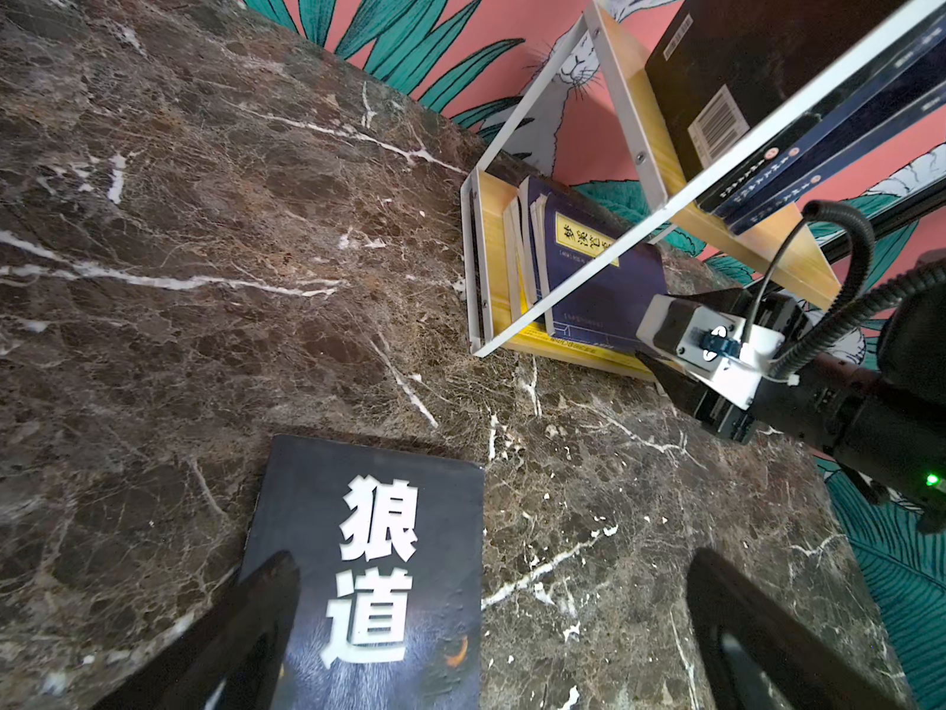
If I drag the yellow label located at (578, 238) straight toward the navy book located at (373, 516), which way does it move in the image, left or right?
[A] left [B] right

[A] left

If a divider is placed between the navy book located at (373, 516) and the yellow label located at (578, 238), on which side of it in the image does the navy book located at (373, 516) end up, left or right?
[A] right [B] left

[B] left

If a sensor reports each object's distance from the lens in meters, which reading would be lower, the yellow label located at (578, 238) or the navy book located at (373, 516)?
[A] the yellow label [B] the navy book

[B] the navy book

